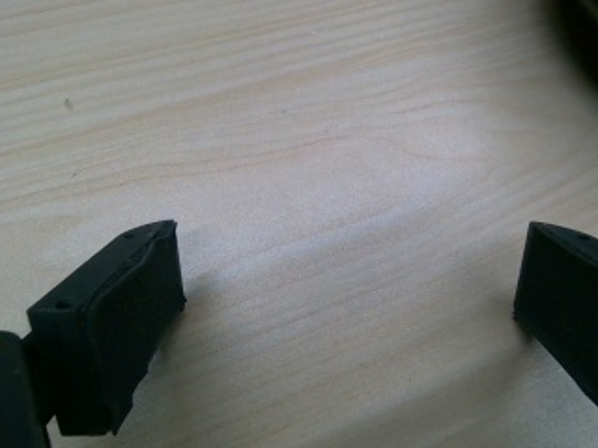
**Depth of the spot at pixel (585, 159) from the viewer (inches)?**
about 4.7 in

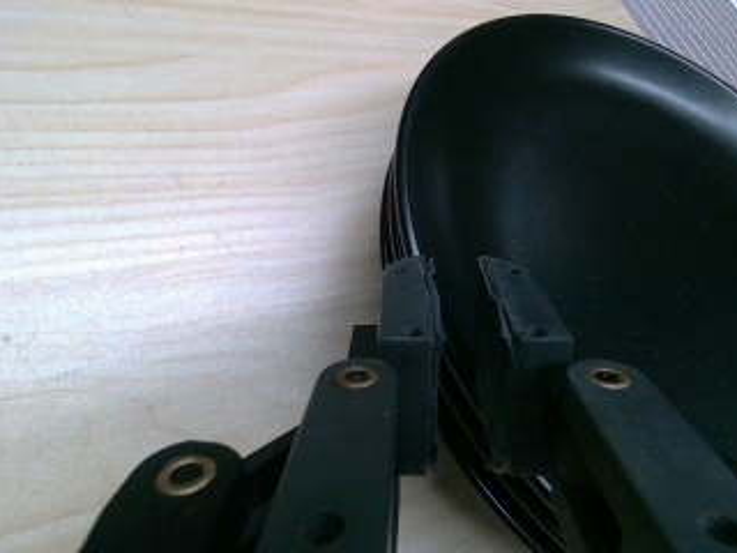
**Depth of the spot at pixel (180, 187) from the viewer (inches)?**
about 6.5 in

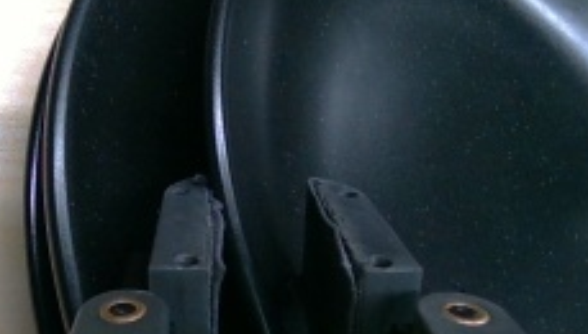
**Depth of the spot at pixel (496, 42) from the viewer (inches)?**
about 8.9 in

